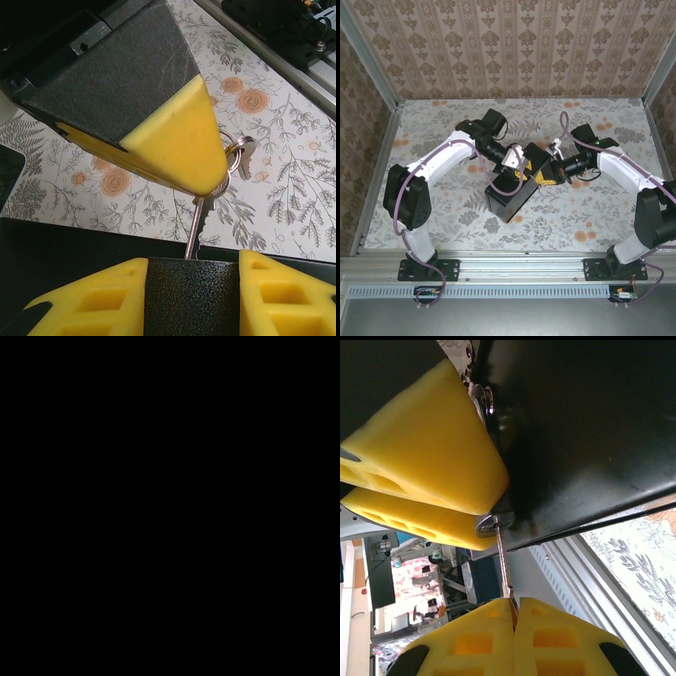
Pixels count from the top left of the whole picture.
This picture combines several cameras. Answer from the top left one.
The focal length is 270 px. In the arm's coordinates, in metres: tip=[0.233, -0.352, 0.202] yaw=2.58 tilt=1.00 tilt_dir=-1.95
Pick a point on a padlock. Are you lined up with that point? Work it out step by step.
Padlock: at (193, 297)
Spot straight below the gripper: (190, 268)
Error right in the picture: about 0.004 m
Error up in the picture: about -0.010 m
Picture right, in the arm's axes = (cos(yaw), sin(yaw)) = (cos(2.58), sin(2.58)) = (-0.846, 0.533)
Picture up, in the arm's axes = (-sin(yaw), cos(yaw)) = (-0.533, -0.846)
Move = error right * picture right + error up * picture up = 0.004 * (-0.846, 0.533) + (-0.010) * (-0.533, -0.846) = (0.002, 0.011) m
New position = tip + move = (0.233, -0.352) + (0.002, 0.011) = (0.235, -0.341) m
Distance to move = sqrt(0.002^2 + 0.011^2) = 0.011 m
Lined up (within 0.02 m)? 0.011 < 0.02, so yes
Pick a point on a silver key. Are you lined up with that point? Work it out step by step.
Silver key: at (196, 225)
Spot straight below the gripper: (190, 268)
Error right in the picture: about 0.003 m
Error up in the picture: about 0.015 m
Picture right, in the arm's axes = (cos(yaw), sin(yaw)) = (cos(2.58), sin(2.58)) = (-0.846, 0.533)
Picture up, in the arm's axes = (-sin(yaw), cos(yaw)) = (-0.533, -0.846)
Move = error right * picture right + error up * picture up = 0.003 * (-0.846, 0.533) + 0.015 * (-0.533, -0.846) = (-0.011, -0.011) m
New position = tip + move = (0.233, -0.352) + (-0.011, -0.011) = (0.222, -0.363) m
Distance to move = sqrt((-0.011)^2 + (-0.011)^2) = 0.016 m
Lined up (within 0.02 m)? 0.016 < 0.02, so yes
